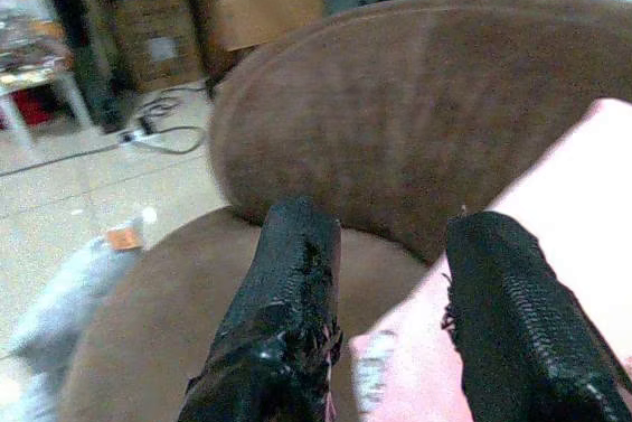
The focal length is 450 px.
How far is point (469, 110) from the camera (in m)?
0.56
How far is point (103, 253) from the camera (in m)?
0.72
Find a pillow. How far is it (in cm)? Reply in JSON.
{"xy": [48, 329], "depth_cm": 60.6}
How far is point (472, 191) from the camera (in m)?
0.56
